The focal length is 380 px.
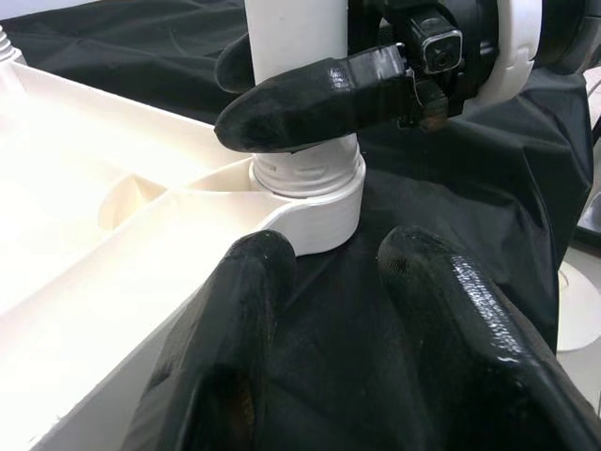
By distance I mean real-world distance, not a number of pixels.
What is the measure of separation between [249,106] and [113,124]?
14.3cm

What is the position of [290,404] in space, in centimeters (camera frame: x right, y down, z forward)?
(-0.4, 5.8, 12.3)

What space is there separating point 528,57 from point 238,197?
0.387ft

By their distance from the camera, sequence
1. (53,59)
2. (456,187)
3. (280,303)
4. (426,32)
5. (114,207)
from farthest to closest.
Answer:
(53,59)
(456,187)
(114,207)
(426,32)
(280,303)

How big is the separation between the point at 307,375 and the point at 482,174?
0.15 meters

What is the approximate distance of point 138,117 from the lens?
0.22 meters

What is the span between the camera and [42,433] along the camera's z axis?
0.09 meters

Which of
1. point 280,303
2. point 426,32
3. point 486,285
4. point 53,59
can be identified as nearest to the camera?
point 486,285

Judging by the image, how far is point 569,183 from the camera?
8.46 inches

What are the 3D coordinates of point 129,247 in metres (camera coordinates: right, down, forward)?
(-0.069, 0.008, 0.150)

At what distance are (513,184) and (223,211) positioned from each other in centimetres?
15.8

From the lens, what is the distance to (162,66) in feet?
0.99

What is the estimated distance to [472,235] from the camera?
0.18 metres

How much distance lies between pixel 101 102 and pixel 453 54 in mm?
207

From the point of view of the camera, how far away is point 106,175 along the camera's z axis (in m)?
0.19

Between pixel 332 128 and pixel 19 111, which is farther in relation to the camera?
pixel 19 111

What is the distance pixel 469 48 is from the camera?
0.392 ft

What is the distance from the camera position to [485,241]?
0.18 m

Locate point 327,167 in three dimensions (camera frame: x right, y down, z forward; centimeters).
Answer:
(1.0, -2.5, 15.5)

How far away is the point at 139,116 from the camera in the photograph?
8.62 inches

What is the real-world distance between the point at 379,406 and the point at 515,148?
0.17 m

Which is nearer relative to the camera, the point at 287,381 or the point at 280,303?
the point at 280,303

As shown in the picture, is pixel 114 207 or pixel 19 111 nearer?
pixel 114 207
